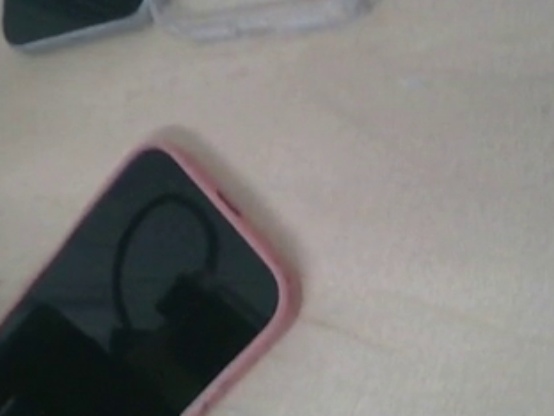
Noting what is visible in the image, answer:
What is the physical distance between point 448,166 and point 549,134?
0.025 meters

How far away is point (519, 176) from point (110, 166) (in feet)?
0.423

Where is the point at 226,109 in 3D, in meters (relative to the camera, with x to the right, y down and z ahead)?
(-0.016, -0.030, 0.214)

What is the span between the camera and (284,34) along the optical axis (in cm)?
20.8

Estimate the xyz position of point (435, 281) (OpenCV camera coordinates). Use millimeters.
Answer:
(40, 19, 180)

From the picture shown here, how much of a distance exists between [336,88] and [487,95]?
0.041m

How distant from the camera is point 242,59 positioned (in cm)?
21.3

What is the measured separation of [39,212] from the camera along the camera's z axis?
0.245 meters

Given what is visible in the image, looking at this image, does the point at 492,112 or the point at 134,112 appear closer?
the point at 492,112

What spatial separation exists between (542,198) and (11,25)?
192mm

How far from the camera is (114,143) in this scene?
23.3 cm

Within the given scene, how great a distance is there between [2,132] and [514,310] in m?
0.190

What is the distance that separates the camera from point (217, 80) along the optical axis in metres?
0.217

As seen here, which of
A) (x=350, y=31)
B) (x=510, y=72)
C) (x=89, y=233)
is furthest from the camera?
(x=89, y=233)

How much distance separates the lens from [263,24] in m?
0.211

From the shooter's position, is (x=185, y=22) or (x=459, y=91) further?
(x=185, y=22)

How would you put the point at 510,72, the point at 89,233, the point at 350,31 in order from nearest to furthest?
the point at 510,72, the point at 350,31, the point at 89,233

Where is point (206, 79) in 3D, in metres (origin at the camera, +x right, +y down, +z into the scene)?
(-0.022, -0.040, 0.219)

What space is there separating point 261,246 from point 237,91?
0.050 metres

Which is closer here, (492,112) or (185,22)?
(492,112)

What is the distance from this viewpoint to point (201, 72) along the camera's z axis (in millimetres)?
220

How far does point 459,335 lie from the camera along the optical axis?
17.6cm

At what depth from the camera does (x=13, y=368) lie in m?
0.231
